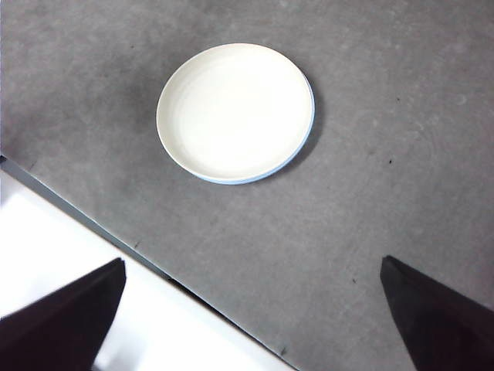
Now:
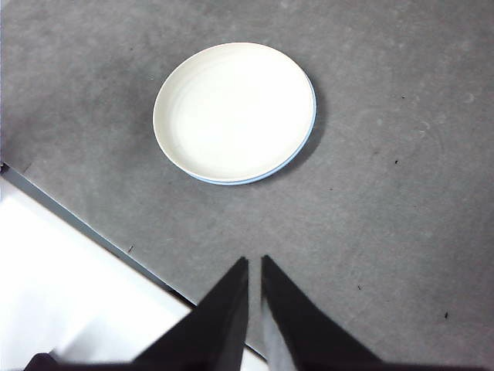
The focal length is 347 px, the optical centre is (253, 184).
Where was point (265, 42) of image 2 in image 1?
[264, 42]
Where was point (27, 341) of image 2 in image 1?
hidden
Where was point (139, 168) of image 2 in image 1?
[143, 166]
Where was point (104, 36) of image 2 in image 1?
[105, 33]
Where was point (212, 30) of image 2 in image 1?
[212, 28]
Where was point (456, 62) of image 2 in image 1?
[450, 64]
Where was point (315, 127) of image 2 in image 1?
[313, 127]
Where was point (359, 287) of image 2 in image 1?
[354, 281]
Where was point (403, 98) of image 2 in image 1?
[398, 99]
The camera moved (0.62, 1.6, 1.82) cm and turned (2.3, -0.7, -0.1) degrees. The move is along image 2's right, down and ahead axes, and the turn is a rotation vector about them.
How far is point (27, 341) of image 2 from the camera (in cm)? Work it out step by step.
In image 1: hidden, so can't triangulate
Estimated depth ≈ 40.8 cm
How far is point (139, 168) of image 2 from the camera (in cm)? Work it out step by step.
In image 1: (143, 166)
Lens distortion: small
With the camera's turn undone = (143, 166) rotated by (-2.3, 0.7, 0.1) degrees = (148, 180)
Parallax in y = 180 - 168 = 12 px
Pixels from centre = 180 - 184 = -4 px
Depth = (focal length · move down - pixels from centre · move ahead) / parallax = (347 · 1.6 - (-4) · 1.82) / 12 = (555.2 - (-7.28)) / 12 = 562.48 / 12 = 46.9 cm
